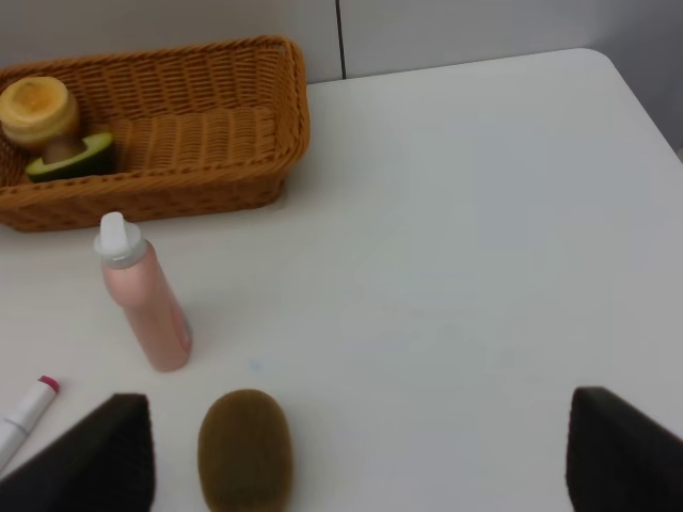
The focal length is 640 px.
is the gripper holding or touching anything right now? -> No, the gripper is open and there's nothing between its fingers that it's holding.
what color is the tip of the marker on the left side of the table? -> The tip of the marker is red.
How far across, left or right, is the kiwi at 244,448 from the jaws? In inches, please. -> left 2.3 inches
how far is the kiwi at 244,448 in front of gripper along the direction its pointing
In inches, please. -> 7.8 inches
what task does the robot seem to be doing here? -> It looks like it's picking items off the table and putting them in the basket, though the photo alone doesn't confirm it.
